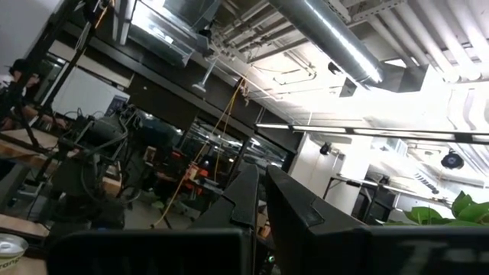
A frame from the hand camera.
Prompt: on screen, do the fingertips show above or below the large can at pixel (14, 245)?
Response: above

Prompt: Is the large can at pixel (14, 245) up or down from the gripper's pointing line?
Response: down

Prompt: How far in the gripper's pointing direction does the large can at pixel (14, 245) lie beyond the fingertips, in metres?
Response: 0.165 m

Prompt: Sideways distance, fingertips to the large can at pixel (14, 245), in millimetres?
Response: 319 mm left

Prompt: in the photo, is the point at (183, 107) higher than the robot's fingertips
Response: yes

